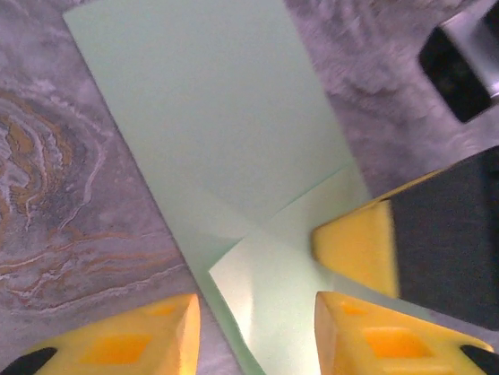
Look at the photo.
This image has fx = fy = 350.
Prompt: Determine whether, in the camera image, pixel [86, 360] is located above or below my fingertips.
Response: Below.

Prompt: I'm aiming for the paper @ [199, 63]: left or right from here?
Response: Left.

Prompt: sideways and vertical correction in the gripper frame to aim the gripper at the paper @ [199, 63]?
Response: Left by 23 mm / up by 53 mm.

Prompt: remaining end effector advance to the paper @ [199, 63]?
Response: 82 mm.

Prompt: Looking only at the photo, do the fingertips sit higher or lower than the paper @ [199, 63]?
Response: Lower.

